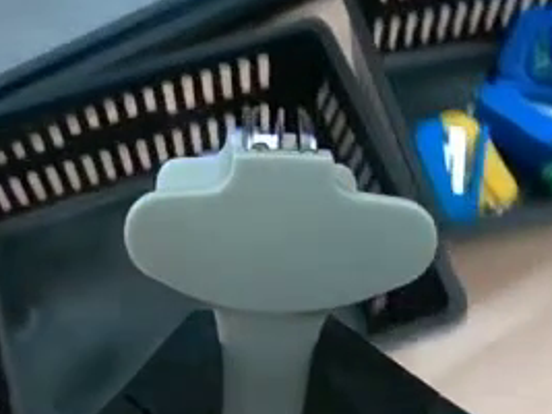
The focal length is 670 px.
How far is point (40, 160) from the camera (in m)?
0.237
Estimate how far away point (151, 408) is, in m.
0.071
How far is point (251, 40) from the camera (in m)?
0.224
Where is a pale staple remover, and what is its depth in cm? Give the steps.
Position in the image: (278, 243)
Opposite edges: (129, 209), (319, 334)
Span in pixels = sqrt((319 - 129)^2 + (334 - 209)^2) = 227 px
True span: about 3.2 cm
Distance from the camera = focal length * true span / span in pixels = 670 * 3.2 / 227 = 9.4 cm
